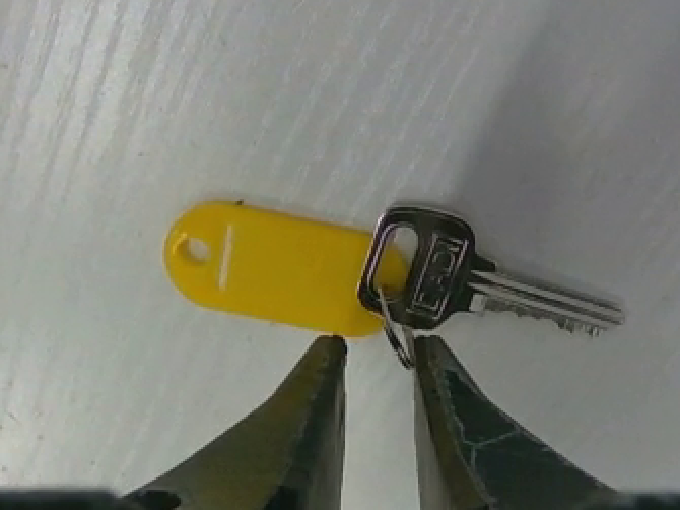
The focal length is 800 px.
Sliding the yellow tag @ x=275, y=267 straight sideways in the image until it meets the silver key @ x=451, y=279, which direction would it travel: right or left? right
To get the yellow tag @ x=275, y=267 sliding away from the silver key @ x=451, y=279, which side of it do I hit, left or right, camera view? right
